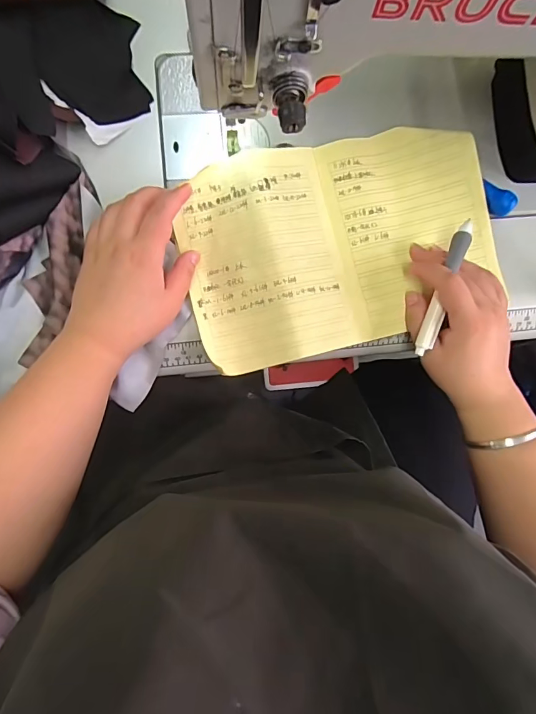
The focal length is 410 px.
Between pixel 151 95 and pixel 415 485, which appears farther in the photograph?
pixel 151 95

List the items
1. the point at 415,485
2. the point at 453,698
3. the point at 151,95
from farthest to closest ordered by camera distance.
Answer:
the point at 151,95
the point at 415,485
the point at 453,698

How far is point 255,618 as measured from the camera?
195mm

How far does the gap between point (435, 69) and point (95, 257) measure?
365 mm

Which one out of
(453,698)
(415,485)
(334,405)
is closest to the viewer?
(453,698)

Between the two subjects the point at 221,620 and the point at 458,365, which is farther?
the point at 458,365

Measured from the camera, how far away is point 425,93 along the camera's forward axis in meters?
0.403

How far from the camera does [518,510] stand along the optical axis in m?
0.345

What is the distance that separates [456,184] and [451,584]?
34.2 centimetres

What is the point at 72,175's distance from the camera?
13.61 inches

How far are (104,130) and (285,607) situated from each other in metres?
0.401

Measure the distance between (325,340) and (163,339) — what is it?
14.3 cm

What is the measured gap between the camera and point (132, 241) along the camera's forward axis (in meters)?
0.320

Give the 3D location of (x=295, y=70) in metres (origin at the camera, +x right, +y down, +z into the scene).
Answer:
(0.017, -0.178, 0.257)

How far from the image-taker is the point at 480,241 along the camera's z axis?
0.394 m

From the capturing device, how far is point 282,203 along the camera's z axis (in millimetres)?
370

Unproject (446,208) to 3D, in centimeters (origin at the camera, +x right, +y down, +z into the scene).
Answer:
(16.9, -14.1, 39.2)

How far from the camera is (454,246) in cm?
35.8

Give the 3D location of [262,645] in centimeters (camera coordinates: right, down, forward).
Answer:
(-0.2, 13.1, 18.7)

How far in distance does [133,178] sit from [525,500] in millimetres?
443

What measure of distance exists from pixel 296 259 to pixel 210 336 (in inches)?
4.01

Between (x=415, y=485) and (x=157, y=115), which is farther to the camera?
(x=157, y=115)

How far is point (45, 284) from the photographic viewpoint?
1.152ft
